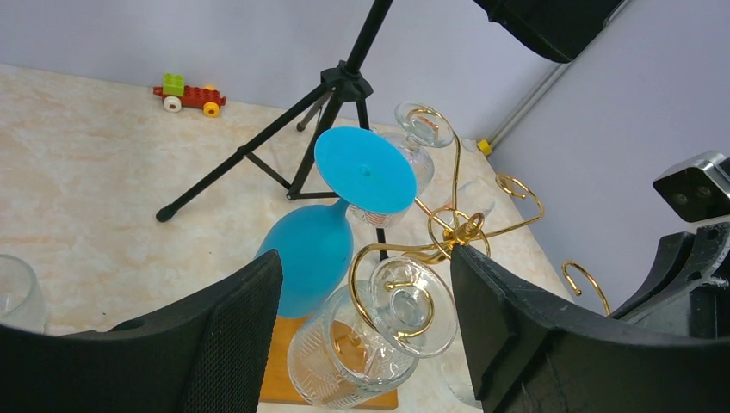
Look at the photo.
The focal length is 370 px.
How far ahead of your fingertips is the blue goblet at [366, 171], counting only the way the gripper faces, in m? 0.095
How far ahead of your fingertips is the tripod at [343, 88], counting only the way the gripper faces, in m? 0.320
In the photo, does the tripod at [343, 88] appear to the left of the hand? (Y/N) Y
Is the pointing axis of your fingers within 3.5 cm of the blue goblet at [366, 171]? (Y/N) N
